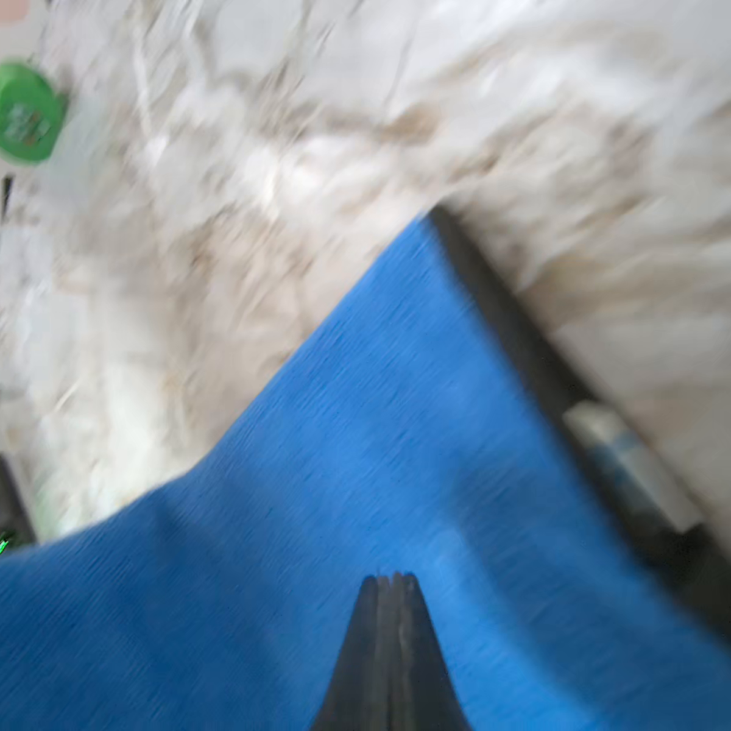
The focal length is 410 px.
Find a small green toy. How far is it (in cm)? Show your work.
Location: (20, 105)
Edge pixels: (3, 154), (34, 70)
Size in the image = sqrt((34 - 3)^2 + (154 - 70)^2) = 90 px
True size ≈ 6.4 cm
Depth = focal length * true size / size in the image = 410 * 6.4 / 90 = 29.2 cm
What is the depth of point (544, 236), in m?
0.116
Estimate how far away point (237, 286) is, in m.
0.191
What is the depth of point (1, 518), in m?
0.323
